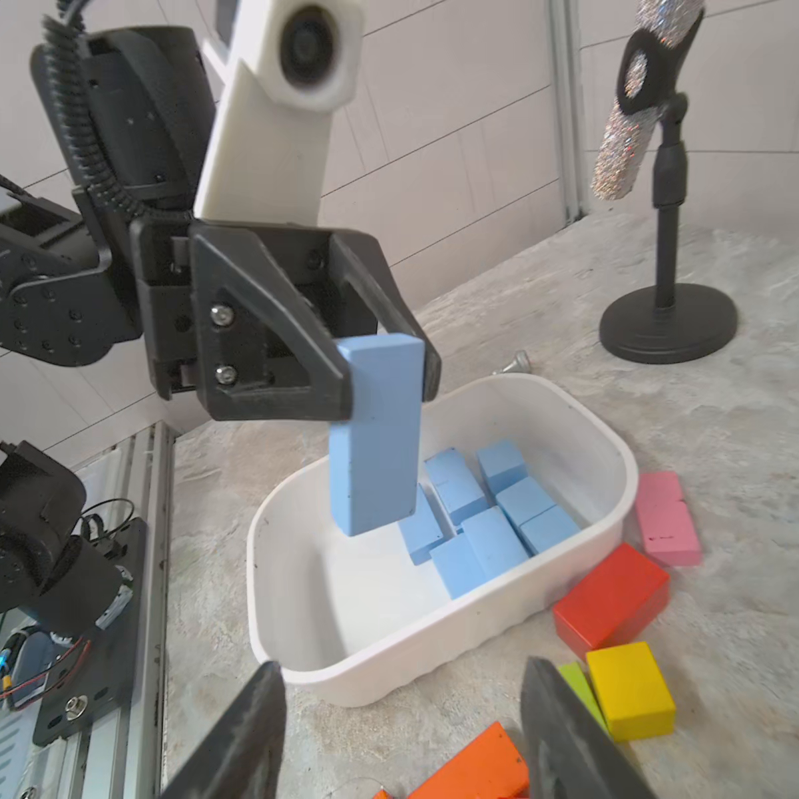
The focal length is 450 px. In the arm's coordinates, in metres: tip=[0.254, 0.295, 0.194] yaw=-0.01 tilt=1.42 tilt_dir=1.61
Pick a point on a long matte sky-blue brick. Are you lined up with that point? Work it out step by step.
Long matte sky-blue brick: pixel (374, 443)
Where the gripper would land if it went straight down: below the image
Error right in the image ~ -0.009 m
Error up in the image ~ 0.070 m
Image right, in the arm's axes = (cos(yaw), sin(yaw)) = (cos(-0.01), sin(-0.01)) = (1.000, -0.010)
Image up, in the arm's axes = (-sin(yaw), cos(yaw)) = (0.010, 1.000)
Move = error right * image right + error up * image up = -0.009 * (1.000, -0.010) + 0.070 * (0.010, 1.000) = (-0.008, 0.070) m
Goal = tip + move = (0.254, 0.295) + (-0.008, 0.070) = (0.246, 0.365) m
Length of the move = sqrt((-0.008)**2 + 0.070**2) = 0.070 m
Lined up (within 0.02 m)? 0.070 >= 0.02, so no
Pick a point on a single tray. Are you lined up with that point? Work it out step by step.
Single tray: pixel (473, 624)
Where the gripper would land if it went straight down: below the image
Error right in the image ~ -0.005 m
Error up in the image ~ 0.096 m
Image right, in the arm's axes = (cos(yaw), sin(yaw)) = (cos(-0.01), sin(-0.01)) = (1.000, -0.010)
Image up, in the arm's axes = (-sin(yaw), cos(yaw)) = (0.010, 1.000)
Move = error right * image right + error up * image up = -0.005 * (1.000, -0.010) + 0.096 * (0.010, 1.000) = (-0.004, 0.096) m
Goal = tip + move = (0.254, 0.295) + (-0.004, 0.096) = (0.250, 0.391) m
Length of the move = sqrt((-0.004)**2 + 0.096**2) = 0.096 m
Lined up (within 0.02 m)? 0.096 >= 0.02, so no
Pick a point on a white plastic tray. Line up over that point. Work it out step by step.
White plastic tray: pixel (624, 479)
Where the gripper would land if it went straight down: below the image
Error right in the image ~ 0.097 m
Error up in the image ~ 0.148 m
Image right, in the arm's axes = (cos(yaw), sin(yaw)) = (cos(-0.01), sin(-0.01)) = (1.000, -0.010)
Image up, in the arm's axes = (-sin(yaw), cos(yaw)) = (0.010, 1.000)
Move = error right * image right + error up * image up = 0.097 * (1.000, -0.010) + 0.148 * (0.010, 1.000) = (0.098, 0.147) m
Goal = tip + move = (0.254, 0.295) + (0.098, 0.147) = (0.352, 0.442) m
Length of the move = sqrt(0.098**2 + 0.147**2) = 0.177 m
Lined up already (within 0.02 m)? 0.177 >= 0.02, so no
